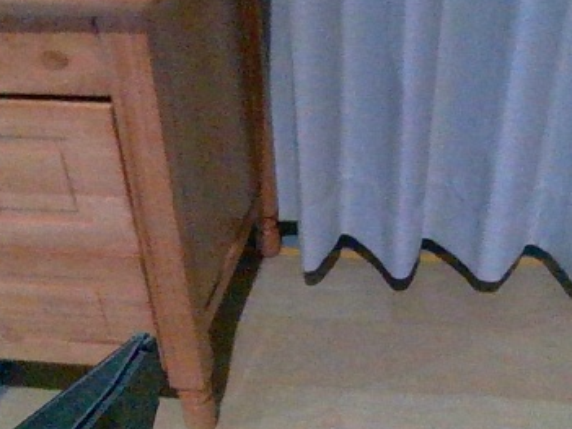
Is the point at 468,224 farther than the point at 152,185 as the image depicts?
Yes

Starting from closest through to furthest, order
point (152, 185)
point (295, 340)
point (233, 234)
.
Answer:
1. point (152, 185)
2. point (233, 234)
3. point (295, 340)

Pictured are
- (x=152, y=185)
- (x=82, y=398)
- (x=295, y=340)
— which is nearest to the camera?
(x=82, y=398)

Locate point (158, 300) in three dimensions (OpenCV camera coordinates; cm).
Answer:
(-11.4, 7.9, 61.1)

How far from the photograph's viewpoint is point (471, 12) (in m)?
0.74

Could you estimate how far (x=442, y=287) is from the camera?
949 mm

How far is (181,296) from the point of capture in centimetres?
60.5

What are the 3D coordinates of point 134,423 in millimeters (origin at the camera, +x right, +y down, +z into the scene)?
(-21, 29, 94)

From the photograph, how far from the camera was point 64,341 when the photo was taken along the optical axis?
66.1cm

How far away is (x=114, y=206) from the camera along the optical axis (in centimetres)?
56.6

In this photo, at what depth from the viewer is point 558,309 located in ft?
2.91

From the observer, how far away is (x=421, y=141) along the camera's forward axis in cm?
80.3

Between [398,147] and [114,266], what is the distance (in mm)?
393

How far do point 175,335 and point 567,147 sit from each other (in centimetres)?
53.8

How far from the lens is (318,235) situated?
3.018 feet

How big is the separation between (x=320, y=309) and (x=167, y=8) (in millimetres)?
535

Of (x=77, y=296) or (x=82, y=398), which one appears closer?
(x=82, y=398)

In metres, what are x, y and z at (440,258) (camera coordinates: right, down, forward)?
(0.245, 0.070, 1.007)

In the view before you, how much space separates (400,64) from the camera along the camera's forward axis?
76.8cm

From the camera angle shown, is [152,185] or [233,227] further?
[233,227]

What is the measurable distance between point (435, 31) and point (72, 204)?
43.2cm

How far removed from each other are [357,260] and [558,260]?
0.31 m

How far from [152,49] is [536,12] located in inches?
17.21
